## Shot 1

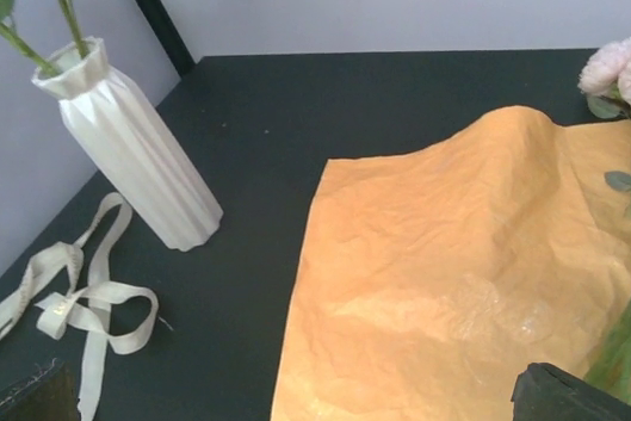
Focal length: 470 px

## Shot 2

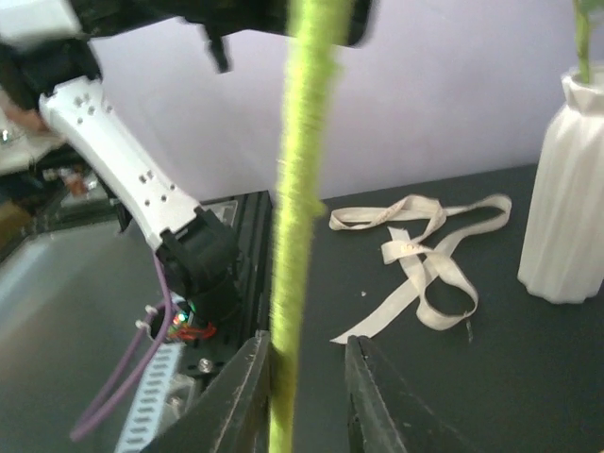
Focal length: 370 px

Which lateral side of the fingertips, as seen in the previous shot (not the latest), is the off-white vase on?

left

